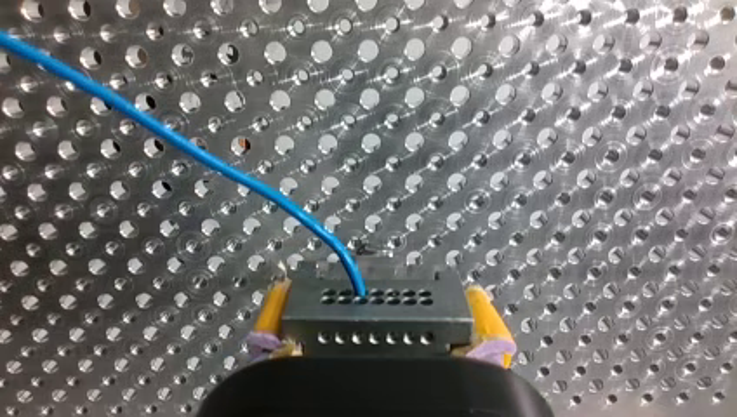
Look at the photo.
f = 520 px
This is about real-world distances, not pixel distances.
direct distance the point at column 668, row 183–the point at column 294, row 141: 173 millimeters
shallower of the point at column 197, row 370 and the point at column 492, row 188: the point at column 492, row 188
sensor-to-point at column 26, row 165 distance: 239 millimeters
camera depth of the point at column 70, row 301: 270 millimeters
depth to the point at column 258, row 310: 269 millimeters
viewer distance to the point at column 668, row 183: 242 millimeters
